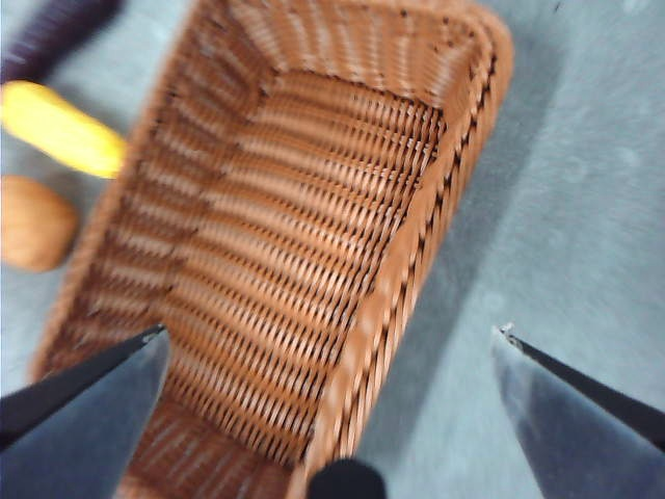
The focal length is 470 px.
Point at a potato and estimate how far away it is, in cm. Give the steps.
Pixel: (31, 220)
Edges: (38, 271), (41, 183)
Size in pixels = sqrt((41 - 38)^2 + (271 - 183)^2) = 88 px
True size ≈ 6.3 cm
Distance = focal length * true size / size in pixels = 470 * 6.3 / 88 = 33.6 cm
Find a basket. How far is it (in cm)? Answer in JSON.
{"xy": [313, 230], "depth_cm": 28.3}
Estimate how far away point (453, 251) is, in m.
0.267
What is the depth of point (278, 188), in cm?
29.6
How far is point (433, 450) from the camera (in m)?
0.255
